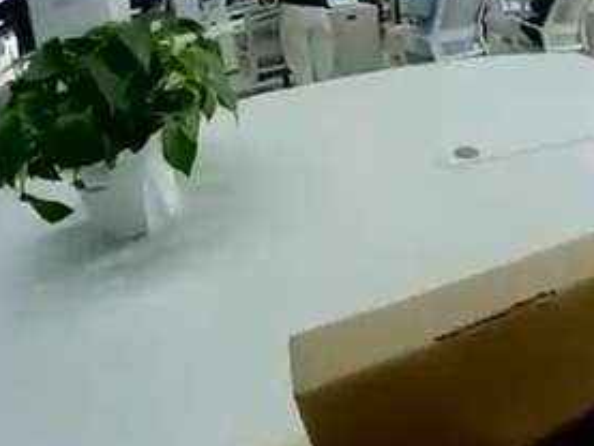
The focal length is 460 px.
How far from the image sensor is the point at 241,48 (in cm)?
316.8

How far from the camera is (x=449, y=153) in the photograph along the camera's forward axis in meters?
0.634

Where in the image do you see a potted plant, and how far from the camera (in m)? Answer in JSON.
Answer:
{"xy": [104, 123], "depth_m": 0.488}

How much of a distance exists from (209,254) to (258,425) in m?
0.258

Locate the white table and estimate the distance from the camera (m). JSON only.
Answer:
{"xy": [26, 337], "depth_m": 0.482}

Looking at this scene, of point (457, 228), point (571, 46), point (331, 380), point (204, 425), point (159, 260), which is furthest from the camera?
point (571, 46)

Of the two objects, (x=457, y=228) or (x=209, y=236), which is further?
(x=209, y=236)

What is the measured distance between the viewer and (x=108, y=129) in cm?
49.4

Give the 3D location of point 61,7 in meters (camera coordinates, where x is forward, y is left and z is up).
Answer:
(4.397, 2.949, 2.498)

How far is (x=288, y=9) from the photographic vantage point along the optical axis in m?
2.597

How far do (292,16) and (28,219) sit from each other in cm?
225.7

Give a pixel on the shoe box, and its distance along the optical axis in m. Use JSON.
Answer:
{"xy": [562, 359], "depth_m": 0.106}

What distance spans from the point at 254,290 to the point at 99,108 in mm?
276

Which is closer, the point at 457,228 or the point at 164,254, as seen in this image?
the point at 457,228

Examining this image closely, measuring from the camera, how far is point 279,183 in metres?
0.657

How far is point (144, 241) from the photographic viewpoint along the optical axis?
60.2 cm

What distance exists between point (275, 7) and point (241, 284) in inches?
104.53

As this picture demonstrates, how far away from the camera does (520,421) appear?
103 millimetres

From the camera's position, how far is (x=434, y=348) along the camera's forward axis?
0.105m

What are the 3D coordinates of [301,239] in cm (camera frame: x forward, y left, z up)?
(52.1, -0.5, -1.9)
